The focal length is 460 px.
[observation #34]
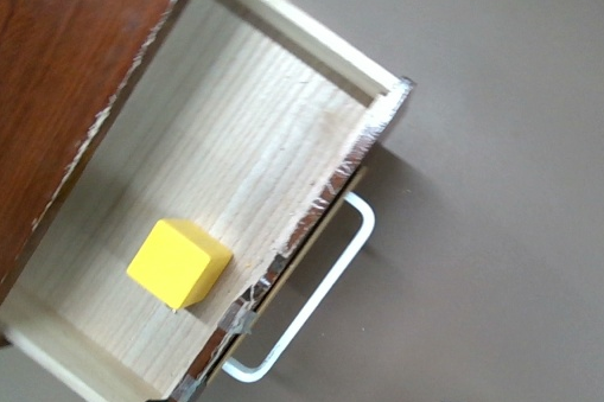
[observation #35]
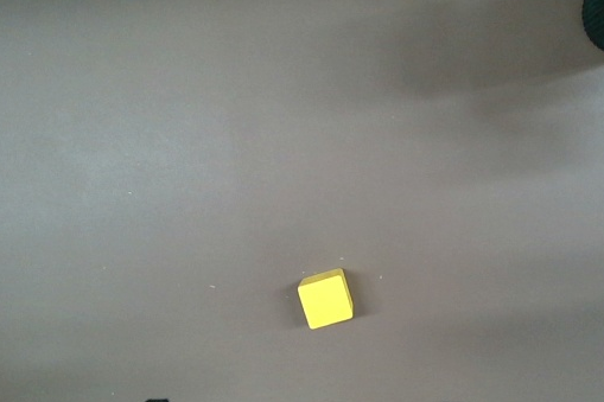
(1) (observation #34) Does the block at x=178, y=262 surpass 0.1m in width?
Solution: no
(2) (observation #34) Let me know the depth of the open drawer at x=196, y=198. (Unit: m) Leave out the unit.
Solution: 0.378
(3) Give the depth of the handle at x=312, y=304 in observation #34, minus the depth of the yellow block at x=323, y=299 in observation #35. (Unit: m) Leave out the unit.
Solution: -0.147
